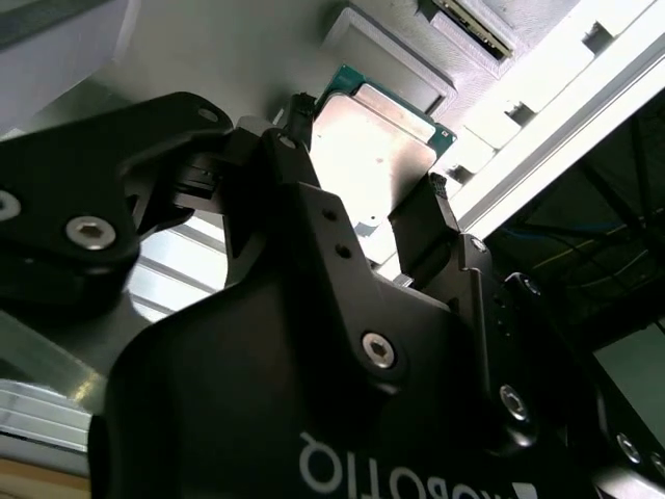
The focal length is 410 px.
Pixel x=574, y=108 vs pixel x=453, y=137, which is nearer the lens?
Pixel x=453, y=137
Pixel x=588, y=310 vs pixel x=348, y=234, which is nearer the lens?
Pixel x=348, y=234
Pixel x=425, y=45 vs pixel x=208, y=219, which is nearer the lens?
Pixel x=425, y=45
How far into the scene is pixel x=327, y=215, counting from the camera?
9.5 cm
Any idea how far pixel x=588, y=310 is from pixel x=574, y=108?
157.2 cm
